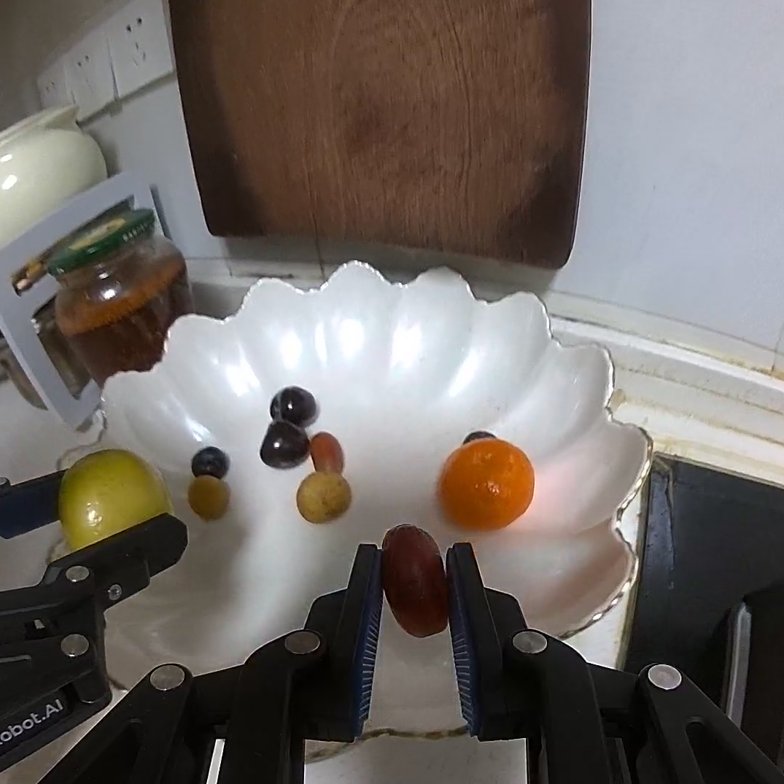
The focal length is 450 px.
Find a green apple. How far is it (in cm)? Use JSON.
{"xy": [112, 497], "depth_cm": 12.3}
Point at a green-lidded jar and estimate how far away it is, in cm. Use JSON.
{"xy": [122, 297], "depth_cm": 22.6}
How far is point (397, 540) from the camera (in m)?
0.12
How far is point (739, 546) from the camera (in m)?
0.20
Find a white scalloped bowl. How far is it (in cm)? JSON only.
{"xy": [407, 341], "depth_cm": 29.6}
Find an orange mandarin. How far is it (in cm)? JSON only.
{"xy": [487, 483], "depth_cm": 20.0}
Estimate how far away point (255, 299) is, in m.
0.28
